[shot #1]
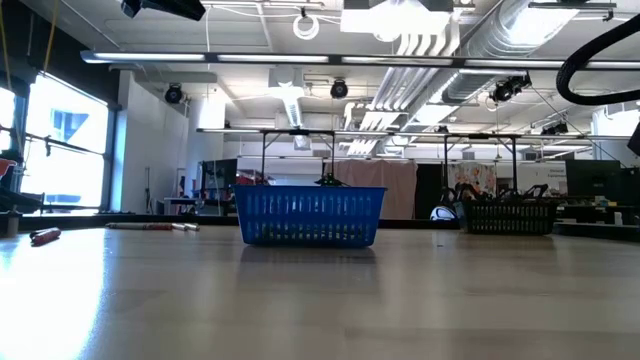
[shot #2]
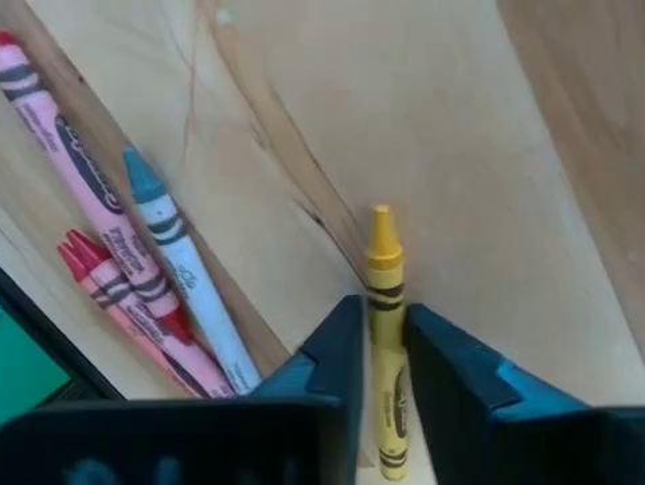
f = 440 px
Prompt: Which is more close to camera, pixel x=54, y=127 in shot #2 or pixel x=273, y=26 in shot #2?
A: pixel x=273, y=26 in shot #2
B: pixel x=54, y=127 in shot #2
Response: A: pixel x=273, y=26 in shot #2

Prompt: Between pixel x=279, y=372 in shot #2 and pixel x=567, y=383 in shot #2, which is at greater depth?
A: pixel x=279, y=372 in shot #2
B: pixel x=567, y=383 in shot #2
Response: B: pixel x=567, y=383 in shot #2

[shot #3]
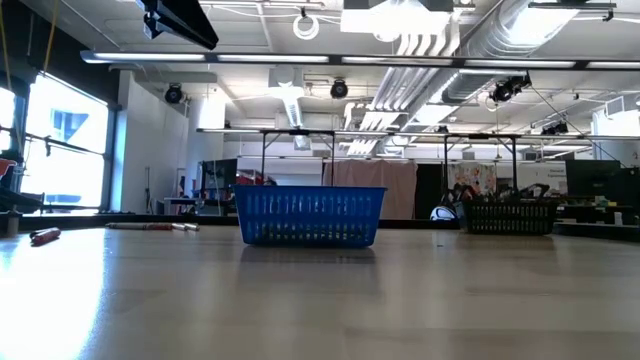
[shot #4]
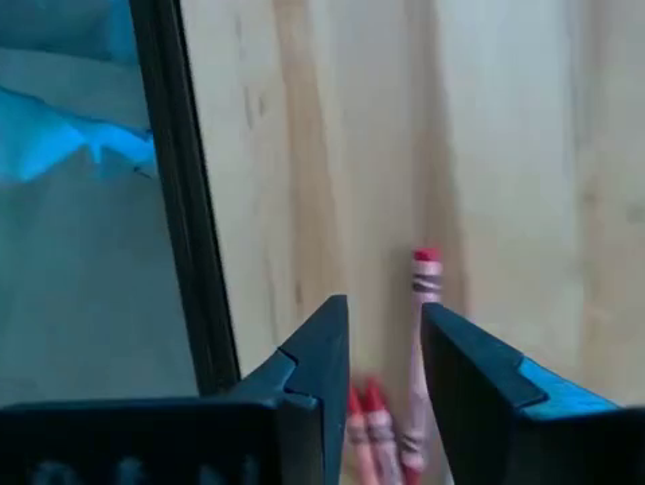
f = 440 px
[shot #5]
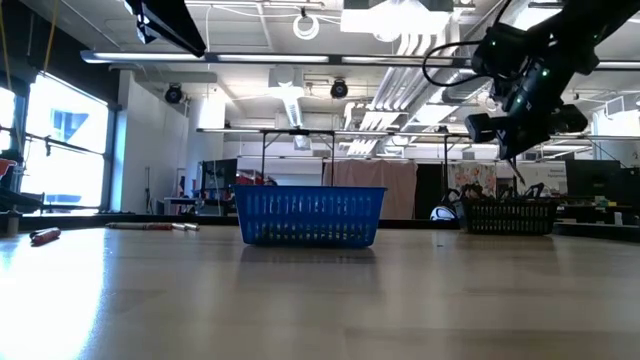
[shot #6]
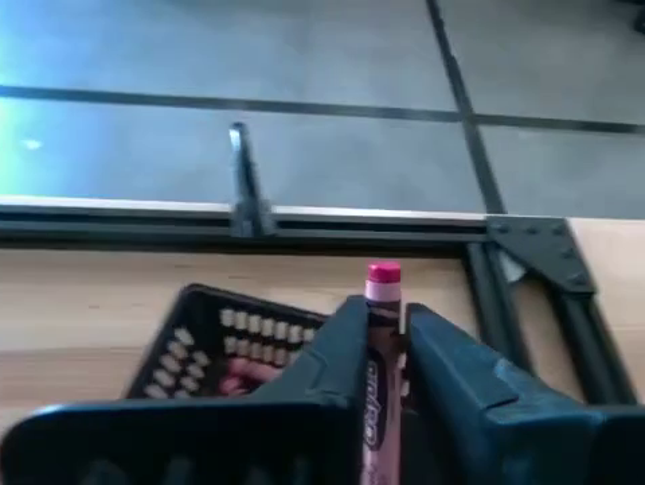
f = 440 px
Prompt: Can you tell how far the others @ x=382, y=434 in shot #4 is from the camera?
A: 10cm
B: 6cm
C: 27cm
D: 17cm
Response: D: 17cm

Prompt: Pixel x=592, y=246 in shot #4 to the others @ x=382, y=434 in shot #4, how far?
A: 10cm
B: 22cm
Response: A: 10cm

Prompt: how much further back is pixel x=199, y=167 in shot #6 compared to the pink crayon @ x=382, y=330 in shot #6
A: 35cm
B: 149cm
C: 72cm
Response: B: 149cm

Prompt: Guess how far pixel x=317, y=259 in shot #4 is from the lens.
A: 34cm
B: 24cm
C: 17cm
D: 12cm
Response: C: 17cm

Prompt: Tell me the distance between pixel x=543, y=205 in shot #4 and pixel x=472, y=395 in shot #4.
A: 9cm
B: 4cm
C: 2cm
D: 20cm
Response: A: 9cm

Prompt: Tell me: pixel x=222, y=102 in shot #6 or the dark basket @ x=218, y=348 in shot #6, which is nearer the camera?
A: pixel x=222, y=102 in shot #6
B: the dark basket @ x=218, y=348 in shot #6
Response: B: the dark basket @ x=218, y=348 in shot #6

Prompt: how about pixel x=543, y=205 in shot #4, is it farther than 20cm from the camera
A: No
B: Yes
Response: A: No

